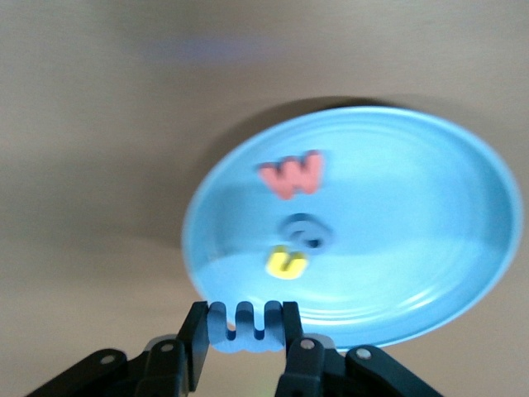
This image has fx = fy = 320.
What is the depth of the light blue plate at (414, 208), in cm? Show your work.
True size ≈ 18.7 cm
Edges: (201, 183), (508, 265)
Apparent size = sqrt((508 - 201)^2 + (265 - 183)^2) = 318 px
Distance from the camera = focal length * true size / apparent size = 320 * 18.7 / 318 = 18.8 cm
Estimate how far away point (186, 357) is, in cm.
11.7
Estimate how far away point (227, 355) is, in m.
0.309
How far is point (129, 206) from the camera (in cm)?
21.2
